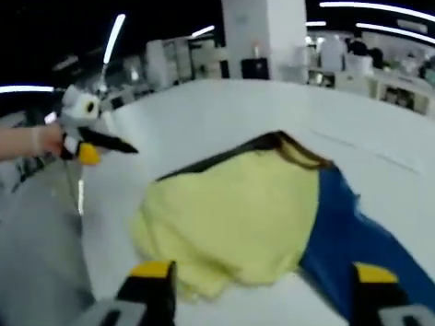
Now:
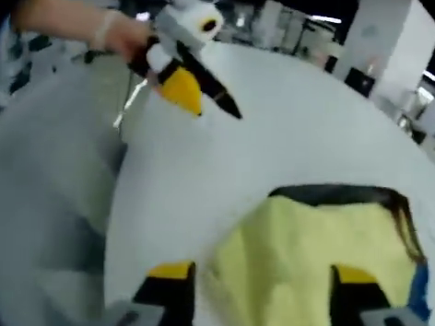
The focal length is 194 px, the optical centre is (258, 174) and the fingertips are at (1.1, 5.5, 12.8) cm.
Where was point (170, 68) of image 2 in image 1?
[78, 147]
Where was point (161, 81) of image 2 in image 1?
[77, 156]
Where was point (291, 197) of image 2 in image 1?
[178, 174]
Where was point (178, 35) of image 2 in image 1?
[76, 124]
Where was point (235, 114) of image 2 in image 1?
[134, 151]
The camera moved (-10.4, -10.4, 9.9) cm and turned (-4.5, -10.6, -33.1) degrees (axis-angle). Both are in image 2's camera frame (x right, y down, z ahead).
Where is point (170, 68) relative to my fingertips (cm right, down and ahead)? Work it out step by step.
In image 1: (78, 147)
Lens distortion: too large to triangulate
Depth by eye ≈ 15.5 cm
Right of the camera ≈ -8.5 cm
Down from the camera ≈ -10.4 cm
From the fingertips = (right, down, depth) - fingertips = (-8.5, -10.4, 15.5) - (1.1, 5.5, 12.8) = (-9.6, -15.9, 2.7) cm
Between the fingers? no
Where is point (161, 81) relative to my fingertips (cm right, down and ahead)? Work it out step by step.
In image 1: (77, 156)
Lens distortion: too large to triangulate
Depth by eye ≈ 16.0 cm
Right of the camera ≈ -9.6 cm
Down from the camera ≈ -9.3 cm
From the fingertips = (right, down, depth) - fingertips = (-9.6, -9.3, 16.0) - (1.1, 5.5, 12.8) = (-10.7, -14.8, 3.2) cm
Between the fingers? no
